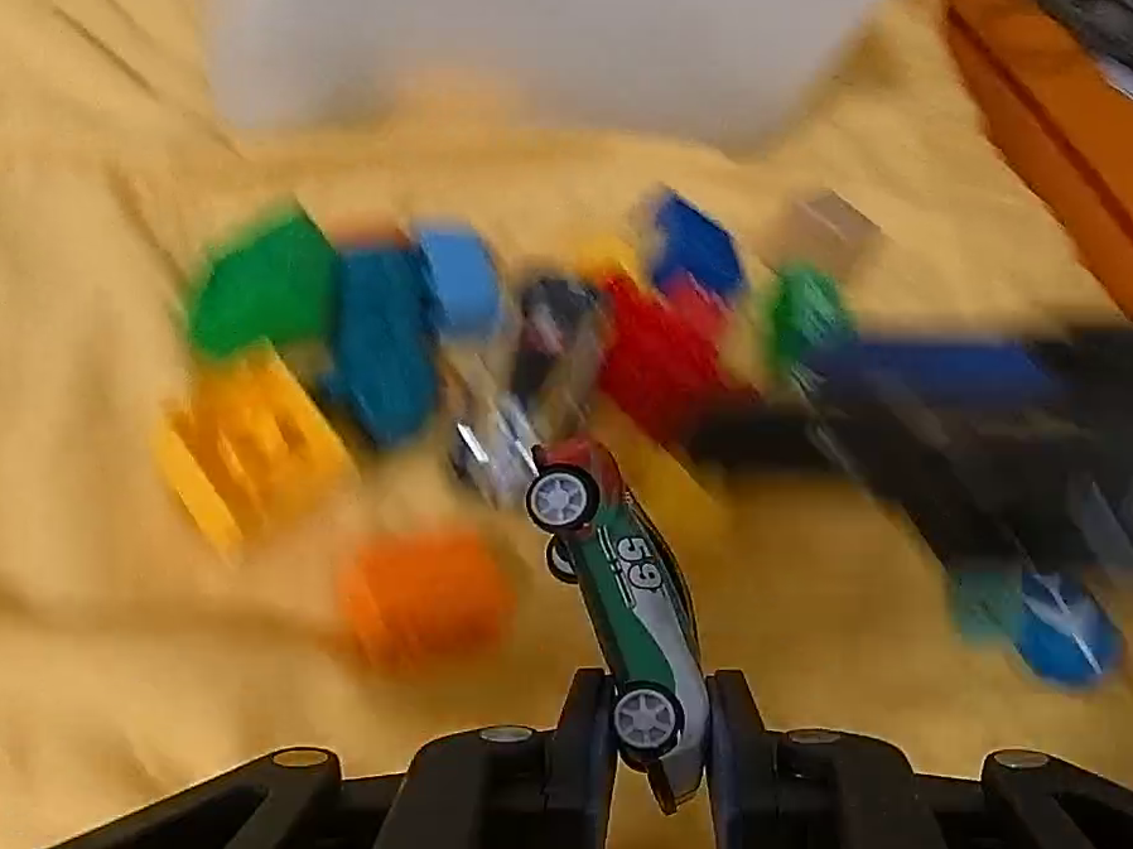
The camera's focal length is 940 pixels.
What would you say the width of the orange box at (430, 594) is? Around 3.5 centimeters, I'd say.
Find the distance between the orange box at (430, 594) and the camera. Maybe 18.2 centimeters.
